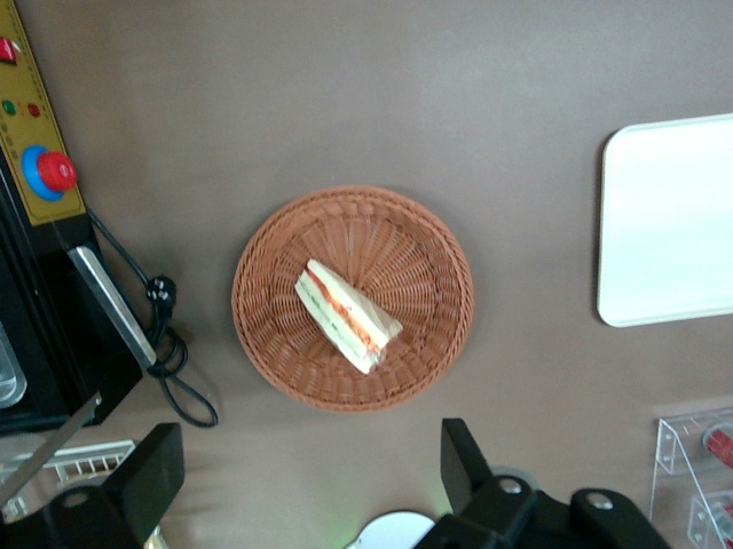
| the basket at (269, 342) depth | 57.4 cm. |
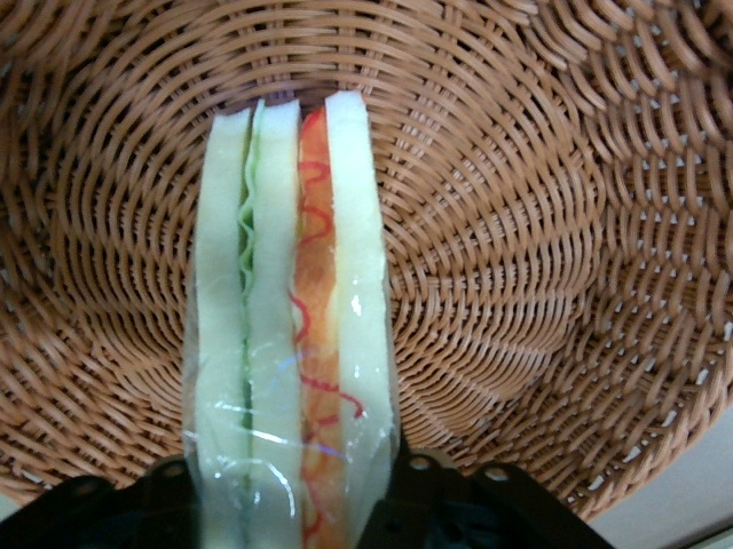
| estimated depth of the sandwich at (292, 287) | 10.8 cm. |
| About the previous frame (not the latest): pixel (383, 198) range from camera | 50.2 cm. |
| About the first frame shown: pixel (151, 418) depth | 63.2 cm. |
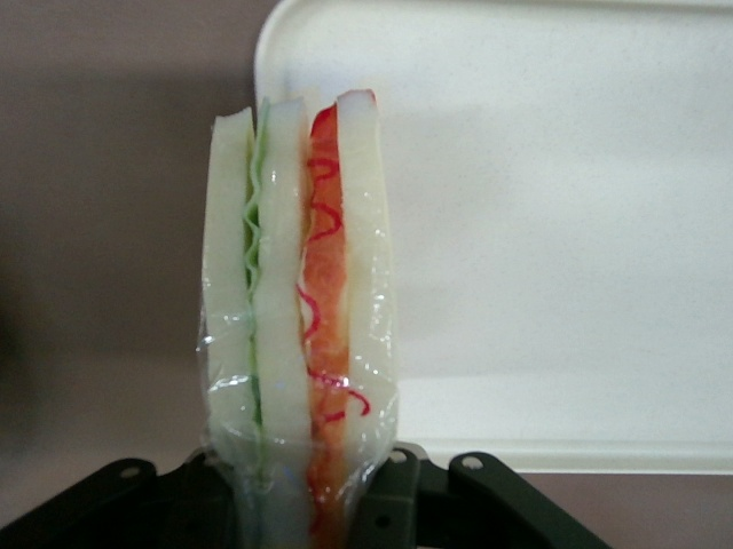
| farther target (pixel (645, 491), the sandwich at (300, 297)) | Pixel (645, 491). |
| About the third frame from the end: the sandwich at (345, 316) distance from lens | 50.2 cm. |
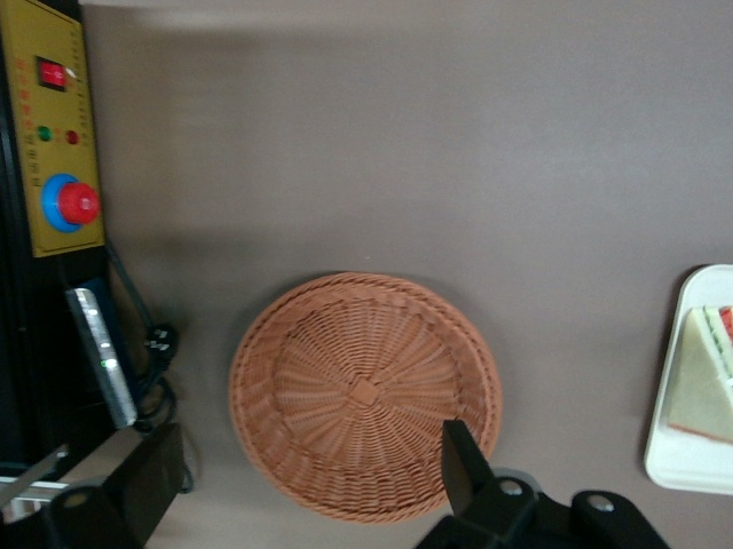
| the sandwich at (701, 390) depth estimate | 45.2 cm. |
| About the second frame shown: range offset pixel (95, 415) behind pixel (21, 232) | 3.5 cm. |
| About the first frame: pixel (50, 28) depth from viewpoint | 48.6 cm. |
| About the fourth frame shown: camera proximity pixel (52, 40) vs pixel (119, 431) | Pixel (52, 40). |
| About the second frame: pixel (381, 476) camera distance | 10.7 cm. |
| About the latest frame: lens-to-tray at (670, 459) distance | 50.9 cm. |
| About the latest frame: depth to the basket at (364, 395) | 51.1 cm. |
